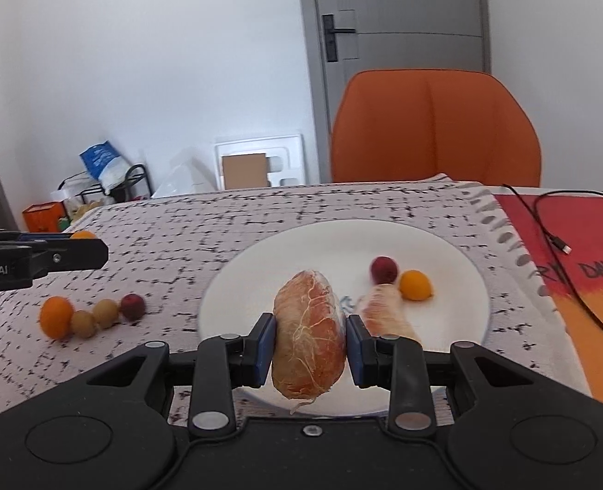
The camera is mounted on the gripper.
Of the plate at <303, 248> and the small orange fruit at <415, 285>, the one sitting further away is the plate.
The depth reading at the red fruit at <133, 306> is 288mm.
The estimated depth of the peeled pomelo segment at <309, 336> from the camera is 126mm.
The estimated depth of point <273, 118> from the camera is 1652mm.
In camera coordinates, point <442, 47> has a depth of 1336mm.
